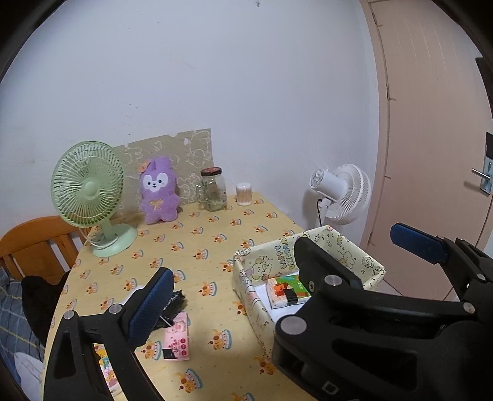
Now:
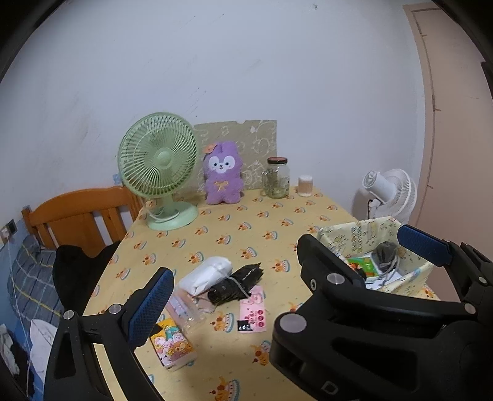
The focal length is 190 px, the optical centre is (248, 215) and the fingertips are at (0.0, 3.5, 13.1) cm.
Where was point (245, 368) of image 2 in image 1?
[173, 394]
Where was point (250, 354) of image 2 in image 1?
[177, 382]
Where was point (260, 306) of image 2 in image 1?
[183, 335]
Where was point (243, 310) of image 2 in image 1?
[167, 339]
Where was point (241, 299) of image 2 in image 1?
[165, 327]
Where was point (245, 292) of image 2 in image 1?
[167, 322]
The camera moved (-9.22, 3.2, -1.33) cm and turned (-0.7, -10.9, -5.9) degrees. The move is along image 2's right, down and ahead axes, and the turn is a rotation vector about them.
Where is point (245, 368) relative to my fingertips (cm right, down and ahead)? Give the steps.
In image 1: (173, 394)
Lens distortion: too large to triangulate
Depth by eye ~ 19.1 cm
Right of the camera ~ -0.4 cm
Down from the camera ~ 20.0 cm
Offset = (right, down, depth) - fingertips = (-0.4, 20.0, 19.1) - (0.0, 3.5, 13.1) = (-0.4, 16.5, 6.0) cm
If I closed now, would that point be between the fingertips? no
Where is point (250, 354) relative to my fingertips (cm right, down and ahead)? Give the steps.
In image 1: (177, 382)
Lens distortion: too large to triangulate
Depth by eye ~ 21.0 cm
Right of the camera ~ 0.3 cm
Down from the camera ~ 19.0 cm
Offset = (right, down, depth) - fingertips = (0.3, 19.0, 21.0) - (0.0, 3.5, 13.1) = (0.3, 15.5, 7.9) cm
If I closed now, would that point be between the fingertips? no
